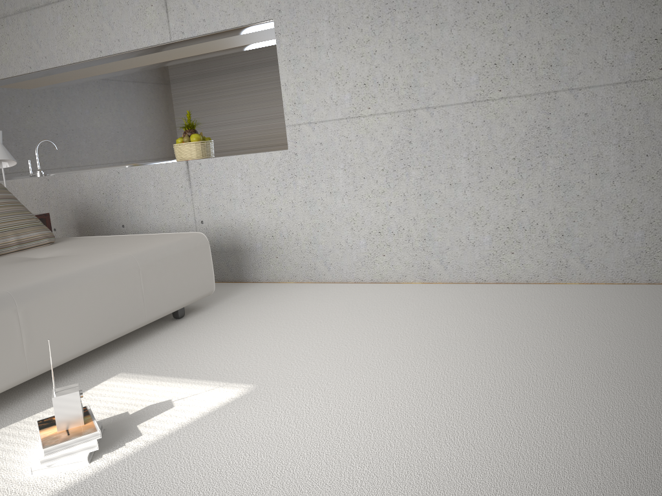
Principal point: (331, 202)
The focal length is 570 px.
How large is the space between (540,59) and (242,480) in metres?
2.86

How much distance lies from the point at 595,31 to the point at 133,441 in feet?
10.4

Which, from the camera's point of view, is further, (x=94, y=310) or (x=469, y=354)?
(x=94, y=310)

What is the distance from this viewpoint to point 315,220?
167 inches

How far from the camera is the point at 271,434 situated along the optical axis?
2.06m

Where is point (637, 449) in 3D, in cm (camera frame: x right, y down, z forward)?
(93, 75, 173)

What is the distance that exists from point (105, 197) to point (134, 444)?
3.35 meters

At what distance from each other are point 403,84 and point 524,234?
1.26 m

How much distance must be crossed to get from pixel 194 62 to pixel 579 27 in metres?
7.17

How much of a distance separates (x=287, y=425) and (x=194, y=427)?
1.20 ft

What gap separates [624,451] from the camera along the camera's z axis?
1730 mm

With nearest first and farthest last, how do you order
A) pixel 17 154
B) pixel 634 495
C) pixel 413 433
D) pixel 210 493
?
pixel 634 495, pixel 210 493, pixel 413 433, pixel 17 154

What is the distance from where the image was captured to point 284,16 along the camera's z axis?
13.5 ft

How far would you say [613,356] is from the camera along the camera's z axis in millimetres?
2412

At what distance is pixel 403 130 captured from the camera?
3.86 m

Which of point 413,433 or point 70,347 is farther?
point 70,347

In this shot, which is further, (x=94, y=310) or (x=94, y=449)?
(x=94, y=310)

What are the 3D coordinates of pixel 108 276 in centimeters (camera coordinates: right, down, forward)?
(-120, 40, 307)

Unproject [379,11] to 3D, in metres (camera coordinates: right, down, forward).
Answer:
(0.33, -1.28, 3.82)

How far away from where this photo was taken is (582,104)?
3392 millimetres

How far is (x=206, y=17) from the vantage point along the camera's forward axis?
438 centimetres

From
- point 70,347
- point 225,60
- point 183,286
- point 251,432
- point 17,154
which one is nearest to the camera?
point 251,432

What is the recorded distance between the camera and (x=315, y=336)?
3085 millimetres
